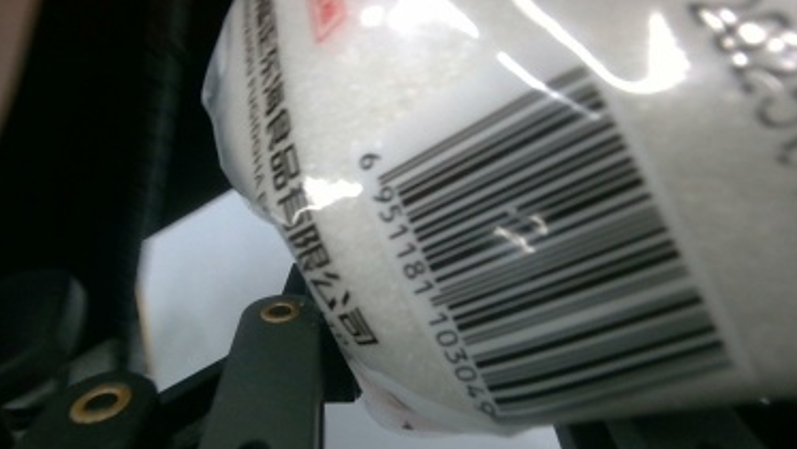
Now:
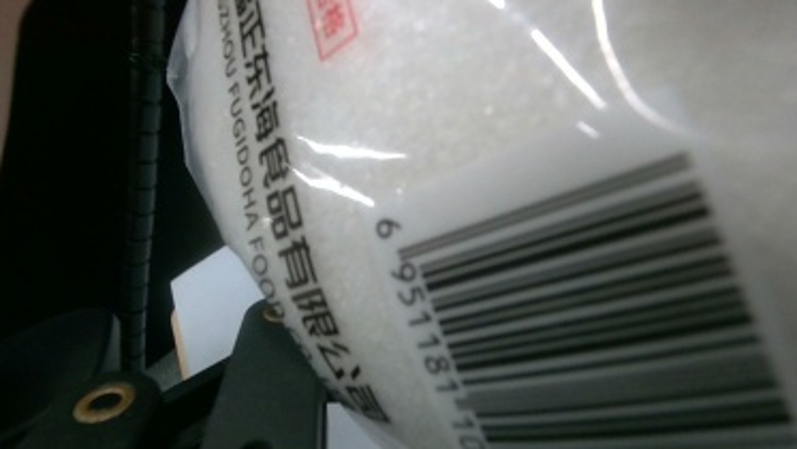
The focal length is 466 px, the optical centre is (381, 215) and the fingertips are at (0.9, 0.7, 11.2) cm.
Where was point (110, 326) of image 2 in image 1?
[71, 288]
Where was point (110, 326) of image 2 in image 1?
[71, 288]
